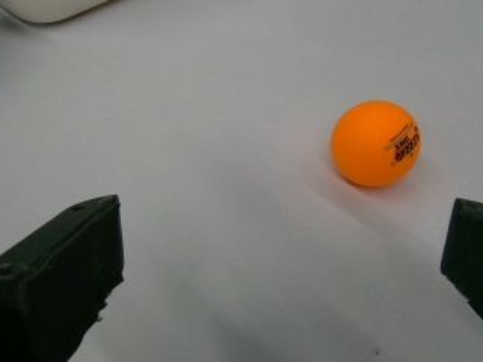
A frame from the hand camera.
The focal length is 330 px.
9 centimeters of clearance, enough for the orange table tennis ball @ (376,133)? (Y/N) Y
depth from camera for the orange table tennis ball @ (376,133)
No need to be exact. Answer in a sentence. By my estimate, the orange table tennis ball @ (376,133) is 14 centimeters from the camera.
